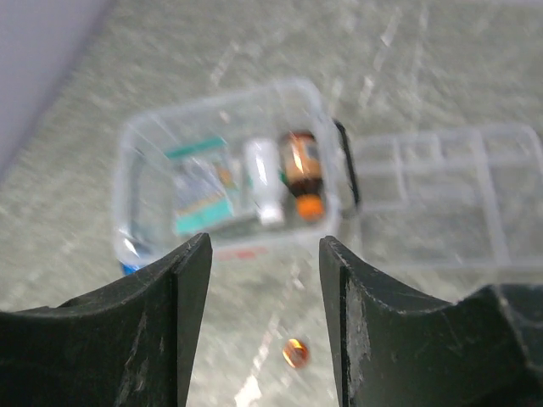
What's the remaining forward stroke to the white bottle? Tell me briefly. Close to 21.3 cm.
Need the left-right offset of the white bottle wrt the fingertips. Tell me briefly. 1.5 cm to the left.
